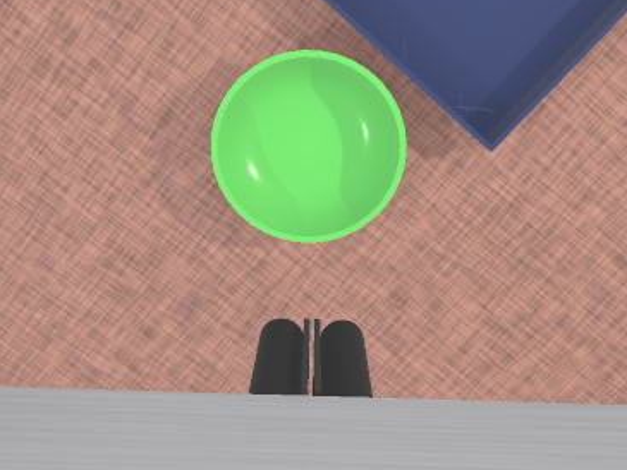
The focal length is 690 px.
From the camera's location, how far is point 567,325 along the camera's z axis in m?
0.360

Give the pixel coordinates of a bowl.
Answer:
[308,146]

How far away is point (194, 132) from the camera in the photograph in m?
0.330

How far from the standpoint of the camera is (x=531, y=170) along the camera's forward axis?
0.335 meters

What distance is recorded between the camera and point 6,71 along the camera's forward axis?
0.321 meters

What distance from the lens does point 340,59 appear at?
0.298 meters

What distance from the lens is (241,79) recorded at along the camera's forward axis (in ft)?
0.987
